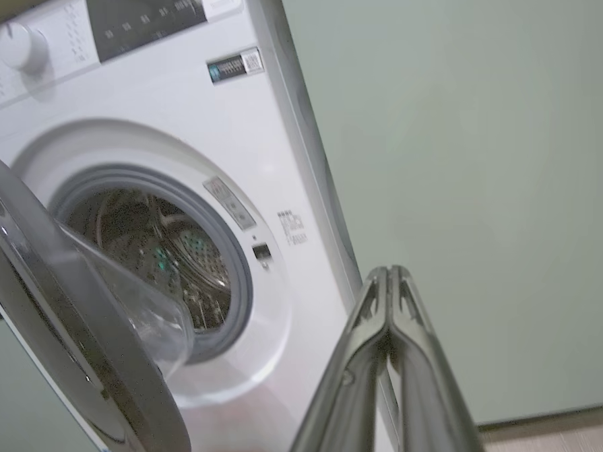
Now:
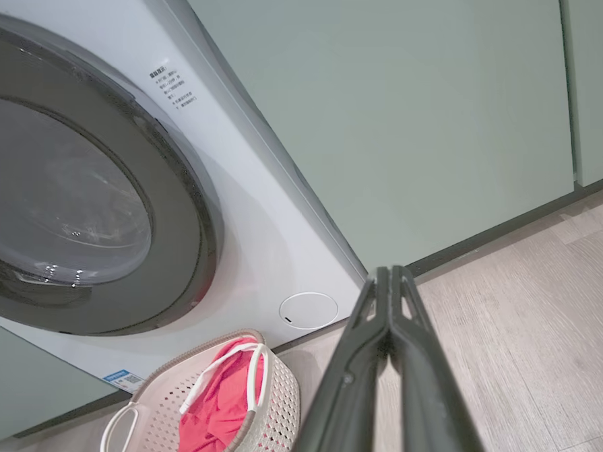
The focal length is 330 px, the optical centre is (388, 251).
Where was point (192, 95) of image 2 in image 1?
[305, 238]
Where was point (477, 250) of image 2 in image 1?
[521, 428]
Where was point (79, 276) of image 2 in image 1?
hidden
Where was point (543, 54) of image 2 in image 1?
out of view
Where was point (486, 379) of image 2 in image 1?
out of view
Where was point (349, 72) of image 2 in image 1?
[443, 248]
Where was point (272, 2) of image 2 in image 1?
[397, 185]
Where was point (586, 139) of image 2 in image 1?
out of view
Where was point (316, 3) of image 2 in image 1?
[432, 194]
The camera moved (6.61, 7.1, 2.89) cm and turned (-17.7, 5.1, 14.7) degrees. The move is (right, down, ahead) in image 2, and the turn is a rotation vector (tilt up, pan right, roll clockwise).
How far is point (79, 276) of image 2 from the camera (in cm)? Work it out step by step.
Same point in image 1: hidden, so can't triangulate
Depth ≈ 55.1 cm
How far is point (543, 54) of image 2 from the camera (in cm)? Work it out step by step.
Same point in image 1: out of view, so can't triangulate
Depth ≈ 45.4 cm
